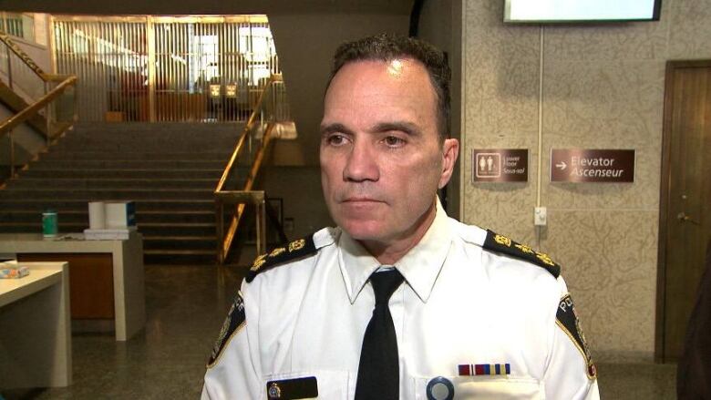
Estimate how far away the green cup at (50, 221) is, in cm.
410.9
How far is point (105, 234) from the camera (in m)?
4.074
